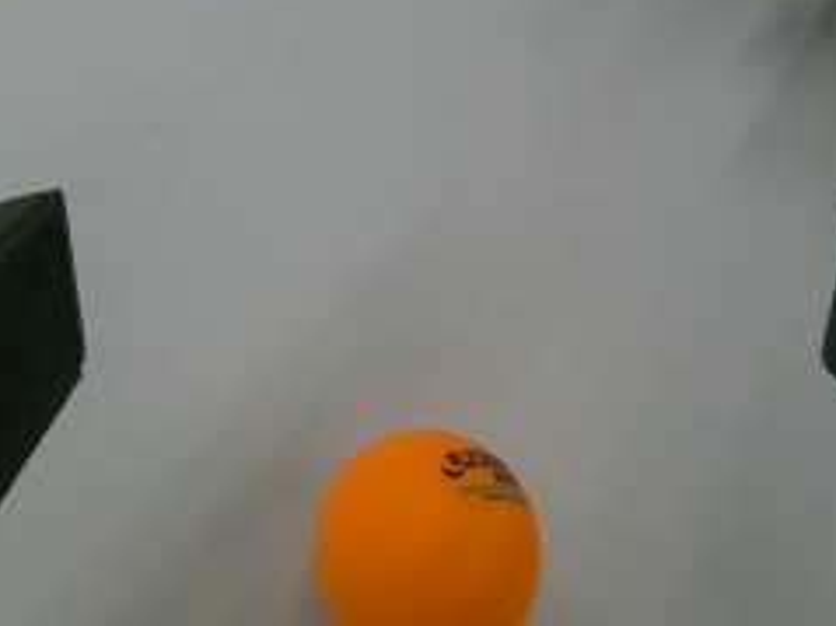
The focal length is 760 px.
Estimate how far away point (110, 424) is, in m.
0.16
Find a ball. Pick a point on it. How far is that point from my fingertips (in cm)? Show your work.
Where the fingertips would meet: pixel (438, 220), depth ≈ 11.2 cm
Ball: pixel (428, 529), depth ≈ 12.1 cm
Ahead = object depth − fingertip depth = 12.1 − 11.2 = 0.9 cm
Right of the fingertips ≈ -0.1 cm
Down from the fingertips ≈ 4.9 cm
Distance = √(ahead² + right² + down²) = √(0.9² + (-0.1)² + 4.9²) = 5.0 cm
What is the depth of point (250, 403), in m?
0.17
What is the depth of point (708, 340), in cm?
19.4
